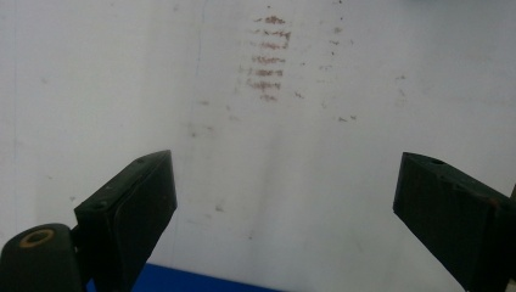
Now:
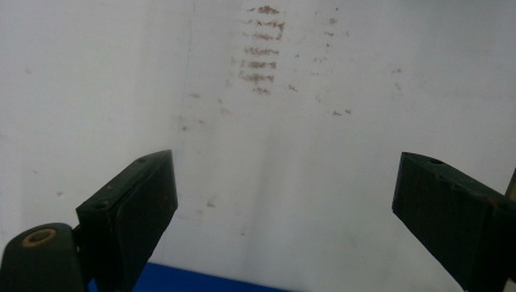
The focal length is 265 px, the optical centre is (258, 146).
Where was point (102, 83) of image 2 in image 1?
[115, 91]
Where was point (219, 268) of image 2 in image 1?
[227, 271]
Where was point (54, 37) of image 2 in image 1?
[69, 47]
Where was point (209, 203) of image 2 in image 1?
[218, 208]
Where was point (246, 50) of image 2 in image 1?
[253, 59]
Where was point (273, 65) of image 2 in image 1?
[279, 72]
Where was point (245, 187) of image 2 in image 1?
[252, 192]
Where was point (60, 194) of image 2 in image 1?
[73, 198]
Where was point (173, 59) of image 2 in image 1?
[183, 67]
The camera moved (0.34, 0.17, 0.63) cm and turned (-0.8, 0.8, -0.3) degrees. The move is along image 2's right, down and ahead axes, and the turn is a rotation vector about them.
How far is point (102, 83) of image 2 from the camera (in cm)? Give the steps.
Same point in image 1: (115, 91)
Lens distortion: small
Without the rotation = (115, 91) rotated by (0.8, -0.8, 0.3) degrees = (110, 86)
Shift in x = 110 - 102 = 8 px, too small to triangulate
Estimated depth: about 24.2 cm
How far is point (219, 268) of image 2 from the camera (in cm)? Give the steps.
Same point in image 1: (227, 271)
Lens distortion: small
Without the rotation = (227, 271) rotated by (0.8, -0.8, 0.3) degrees = (223, 267)
Shift in x = 223 - 219 = 4 px, too small to triangulate
Estimated depth: about 26.7 cm
